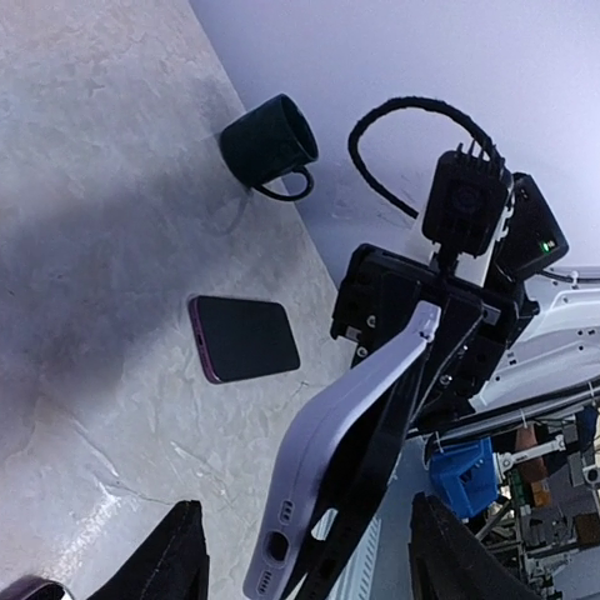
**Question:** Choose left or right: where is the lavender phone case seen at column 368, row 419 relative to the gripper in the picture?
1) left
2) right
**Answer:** 2

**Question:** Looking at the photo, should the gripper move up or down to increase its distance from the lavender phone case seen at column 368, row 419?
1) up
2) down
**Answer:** 2

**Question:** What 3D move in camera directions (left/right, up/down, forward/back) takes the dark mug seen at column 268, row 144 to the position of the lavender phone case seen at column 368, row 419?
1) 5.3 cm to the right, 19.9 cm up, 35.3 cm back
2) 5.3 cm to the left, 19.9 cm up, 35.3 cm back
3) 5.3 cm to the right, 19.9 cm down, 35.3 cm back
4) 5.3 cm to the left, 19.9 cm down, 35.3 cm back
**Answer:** 3

